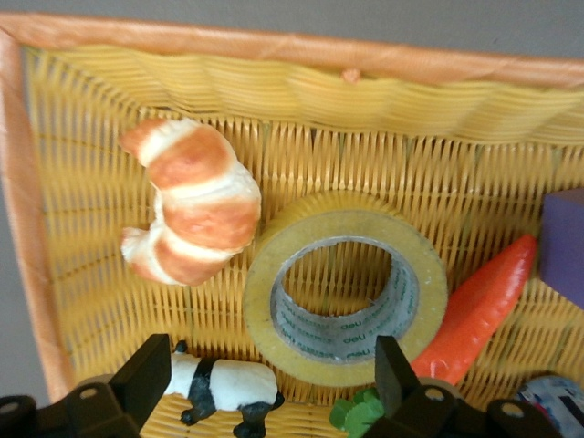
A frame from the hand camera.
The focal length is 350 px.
### I need the actual distance from the spot at pixel (552, 213) to the spot at pixel (554, 258), not the on-screen one. Report lengths in m.
Estimated: 0.028 m.

### I need the actual distance from the spot at pixel (70, 411) to the spot at pixel (564, 270), not the on-screen one. Report lengths in m.
Estimated: 0.249 m.

### I need the actual distance from the spot at pixel (29, 264) to the spot at pixel (304, 250), not the on-screen one. Report lengths in m.
Estimated: 0.142 m.

### From where this photo was taken, how far away is the spot at pixel (450, 203) (m)?
Looks like 0.225 m.

### Relative to the camera, is the spot at pixel (552, 213) farther off than the spot at pixel (70, 411)? Write 1 for yes and 0 for no.
1

